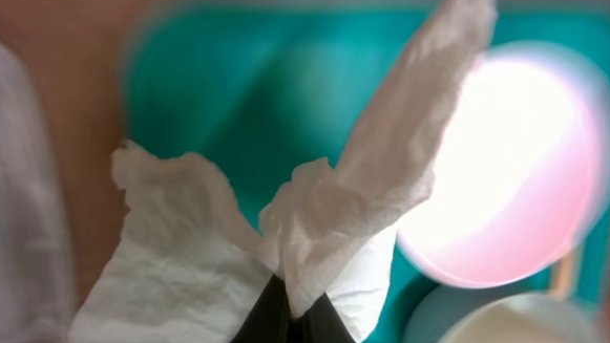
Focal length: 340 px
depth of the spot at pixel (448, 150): 22.1 cm.
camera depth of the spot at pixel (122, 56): 18.6 cm.
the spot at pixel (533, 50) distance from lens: 21.8 cm.
